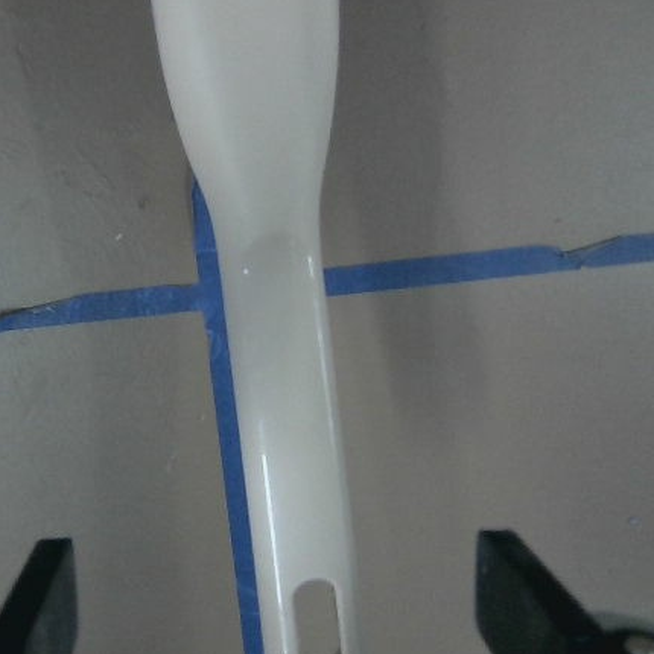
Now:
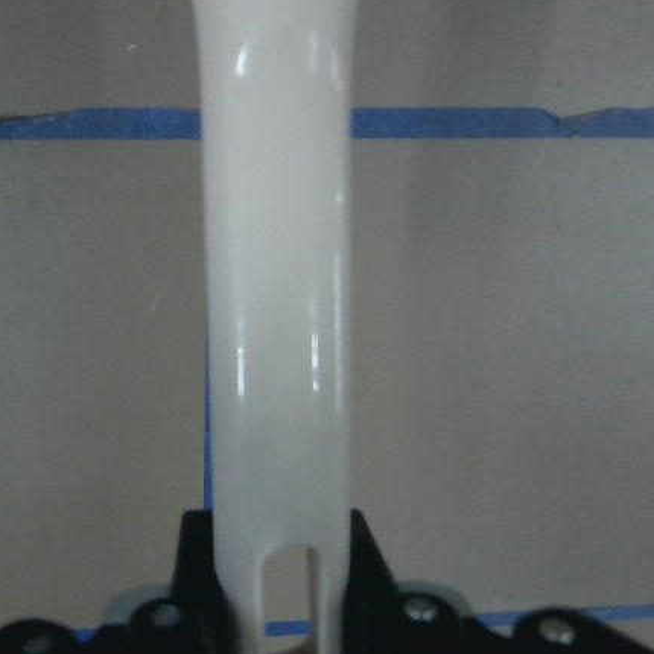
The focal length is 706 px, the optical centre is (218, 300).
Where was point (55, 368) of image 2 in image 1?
[80, 533]
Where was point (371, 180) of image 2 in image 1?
[375, 330]
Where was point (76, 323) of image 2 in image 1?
[95, 490]
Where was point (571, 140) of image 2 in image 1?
[579, 272]
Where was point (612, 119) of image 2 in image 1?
[620, 247]
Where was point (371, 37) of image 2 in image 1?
[357, 199]
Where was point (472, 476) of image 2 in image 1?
hidden
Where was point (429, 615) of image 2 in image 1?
on the gripper
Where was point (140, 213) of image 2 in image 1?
[146, 384]
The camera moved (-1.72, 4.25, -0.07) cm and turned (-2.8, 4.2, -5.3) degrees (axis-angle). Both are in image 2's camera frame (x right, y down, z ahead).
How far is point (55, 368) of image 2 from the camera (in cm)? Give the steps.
Same point in image 1: (80, 533)
Lens distortion: small
With the camera's turn undone = (80, 533) rotated by (2.8, -4.2, 5.3) degrees = (8, 483)
Disparity in y = 483 - 368 = 115 px
Pixels from centre = 483 - 300 = 183 px
Depth = (focal length * move down - pixels from centre * move ahead) / disparity = (706 * 4.25 - 183 * (-0.07)) / 115 = (3000.5 - (-12.81)) / 115 = 3013.31 / 115 = 26.2 cm
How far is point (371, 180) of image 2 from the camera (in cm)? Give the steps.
Same point in image 1: (375, 330)
Lens distortion: small
With the camera's turn undone = (375, 330) rotated by (2.8, -4.2, 5.3) degrees = (320, 307)
Disparity in y = 307 - 180 = 127 px
Pixels from centre = 307 - 300 = 7 px
Depth = (focal length * move down - pixels from centre * move ahead) / disparity = (706 * 4.25 - 7 * (-0.07)) / 127 = (3000.5 - (-0.49)) / 127 = 3000.99 / 127 = 23.6 cm
